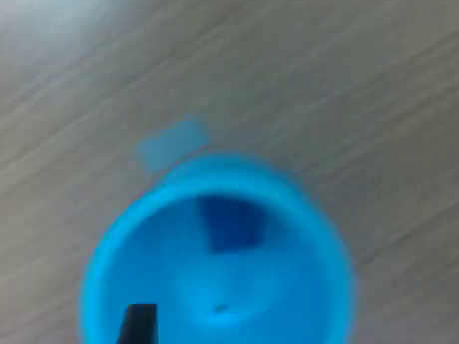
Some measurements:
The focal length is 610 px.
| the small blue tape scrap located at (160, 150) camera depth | 29.5 centimeters. |
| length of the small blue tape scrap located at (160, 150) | 3.5 centimeters. |
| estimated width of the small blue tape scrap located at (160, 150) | 1.7 centimeters. |
